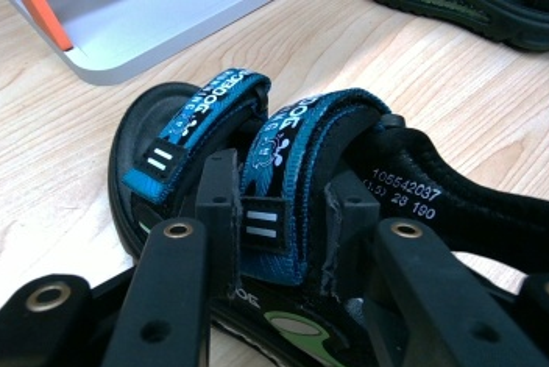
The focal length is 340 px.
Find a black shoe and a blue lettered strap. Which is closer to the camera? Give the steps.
Black shoe: pixel (534, 25), depth ≈ 21.7 cm
Blue lettered strap: pixel (152, 177), depth ≈ 11.6 cm
Compare the depths: 11.6 < 21.7
Closer to the camera: blue lettered strap
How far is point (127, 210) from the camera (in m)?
0.140
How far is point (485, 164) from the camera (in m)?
0.186
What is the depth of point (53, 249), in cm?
15.5
